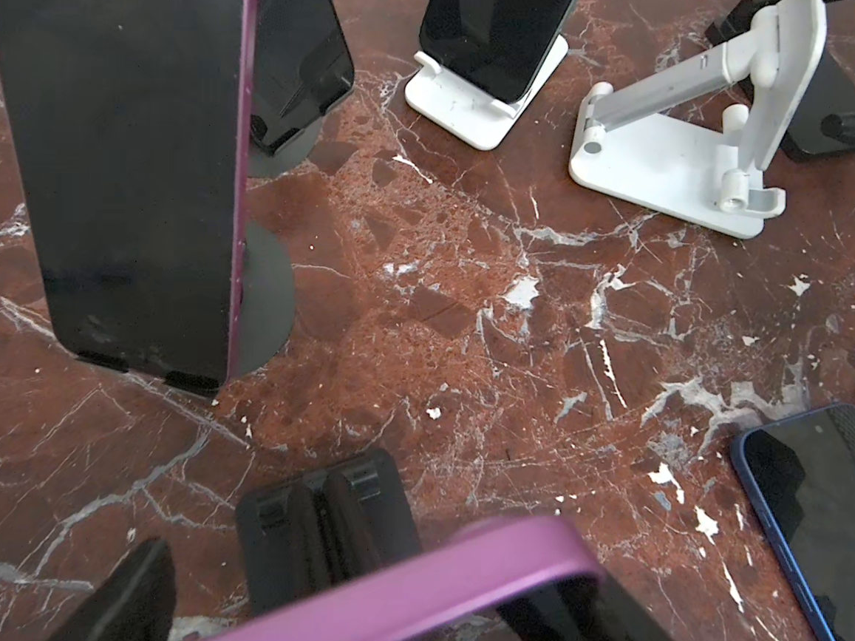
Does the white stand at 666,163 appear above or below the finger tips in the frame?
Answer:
Above
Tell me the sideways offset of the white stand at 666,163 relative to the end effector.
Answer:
Right 7.1 in
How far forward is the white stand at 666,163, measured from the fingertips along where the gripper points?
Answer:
8.9 in
